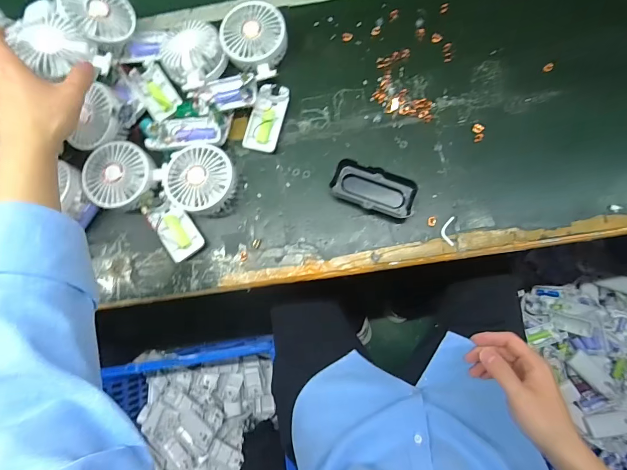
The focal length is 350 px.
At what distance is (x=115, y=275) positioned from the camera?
0.469m

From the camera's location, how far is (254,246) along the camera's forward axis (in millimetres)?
459

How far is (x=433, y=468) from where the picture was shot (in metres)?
0.420

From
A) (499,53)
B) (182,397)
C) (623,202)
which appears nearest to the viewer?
(623,202)

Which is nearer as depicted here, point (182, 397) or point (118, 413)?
point (118, 413)

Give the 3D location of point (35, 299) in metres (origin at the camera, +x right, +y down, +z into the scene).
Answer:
(-0.208, 0.048, 0.266)

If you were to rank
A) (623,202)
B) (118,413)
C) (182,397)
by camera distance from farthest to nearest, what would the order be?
(182,397)
(623,202)
(118,413)

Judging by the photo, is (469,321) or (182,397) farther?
(182,397)

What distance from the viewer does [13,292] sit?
25.7cm

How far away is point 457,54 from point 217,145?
1.145 ft

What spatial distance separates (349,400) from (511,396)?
0.731 feet

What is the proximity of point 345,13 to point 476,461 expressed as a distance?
61.7cm

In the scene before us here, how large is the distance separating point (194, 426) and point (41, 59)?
31.27 inches

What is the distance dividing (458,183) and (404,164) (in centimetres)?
7.4

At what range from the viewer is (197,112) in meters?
0.465

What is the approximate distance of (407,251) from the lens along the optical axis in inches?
17.23

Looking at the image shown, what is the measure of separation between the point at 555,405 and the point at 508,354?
63mm

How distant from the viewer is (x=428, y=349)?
0.553 m

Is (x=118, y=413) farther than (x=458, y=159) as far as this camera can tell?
No

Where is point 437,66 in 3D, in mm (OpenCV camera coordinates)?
(170, -230, 473)

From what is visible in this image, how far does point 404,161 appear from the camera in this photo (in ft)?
1.494

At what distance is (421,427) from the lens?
1.507ft

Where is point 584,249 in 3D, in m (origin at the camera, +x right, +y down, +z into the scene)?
(0.747, 0.040, 0.938)
